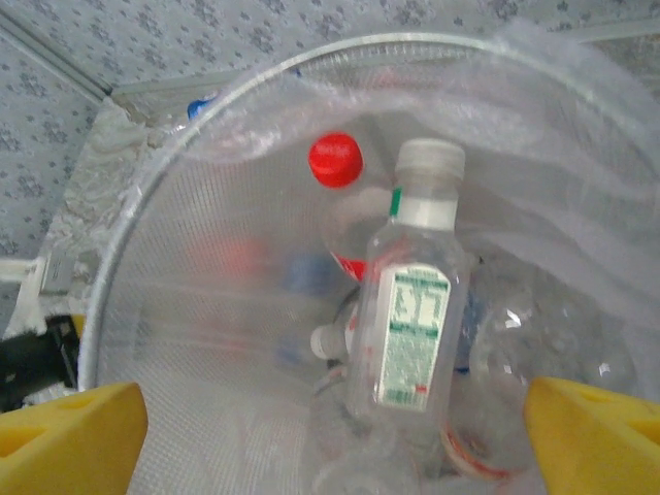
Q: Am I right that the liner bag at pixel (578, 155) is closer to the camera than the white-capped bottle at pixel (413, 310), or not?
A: Yes
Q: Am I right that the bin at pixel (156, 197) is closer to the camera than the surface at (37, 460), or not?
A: No
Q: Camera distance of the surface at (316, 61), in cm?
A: 20.6 centimetres, roughly.
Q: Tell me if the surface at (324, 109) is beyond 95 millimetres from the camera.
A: Yes
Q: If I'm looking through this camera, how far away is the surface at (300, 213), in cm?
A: Looks like 28.9 centimetres.
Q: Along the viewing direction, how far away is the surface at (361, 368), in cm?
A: 21.8 centimetres, roughly.
